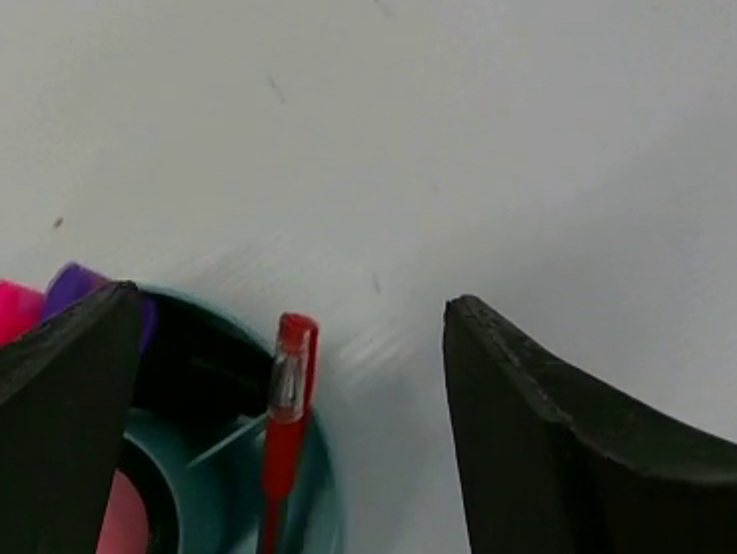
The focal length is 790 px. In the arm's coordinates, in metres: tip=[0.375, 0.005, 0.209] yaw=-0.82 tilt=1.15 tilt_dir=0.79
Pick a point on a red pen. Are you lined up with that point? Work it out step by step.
Red pen: at (300, 333)
Going straight down, the gripper lands at: (321, 353)
Offset right in the picture ~ -0.005 m
Offset up in the picture ~ 0.005 m
Picture right, in the arm's axes = (cos(yaw), sin(yaw)) = (cos(-0.82), sin(-0.82)) = (0.682, -0.731)
Picture up, in the arm's axes = (-sin(yaw), cos(yaw)) = (0.731, 0.682)
Move = offset right * picture right + offset up * picture up = -0.005 * (0.682, -0.731) + 0.005 * (0.731, 0.682) = (0.000, 0.007) m
New position = tip + move = (0.375, 0.005) + (0.000, 0.007) = (0.375, 0.012) m
Length of the move = sqrt(0.000**2 + 0.007**2) = 0.007 m
Lined up (within 0.02 m)? 0.007 < 0.02, so yes
